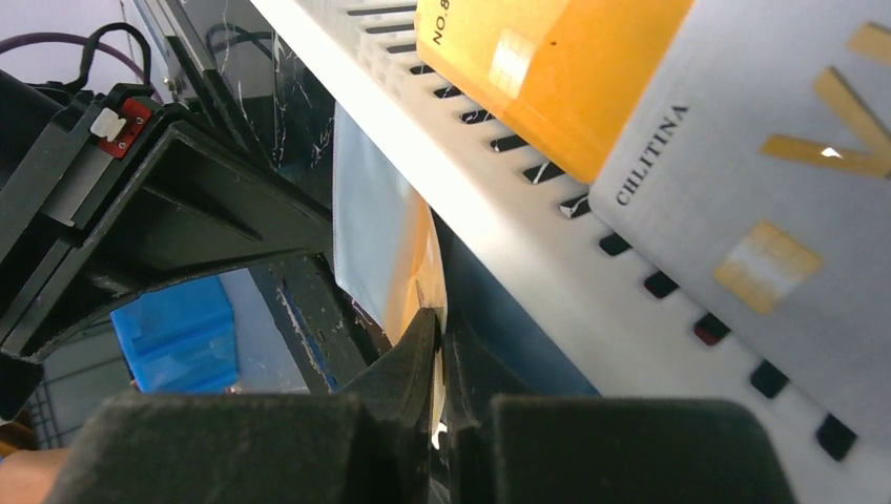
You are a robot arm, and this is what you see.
Which border of the image, right or left, is nearer to the white slotted basket at (620,331)?
Answer:
right
Does the part of the white slotted basket at (620,331) lie within pixel columns 0 to width / 2?
Answer:
no
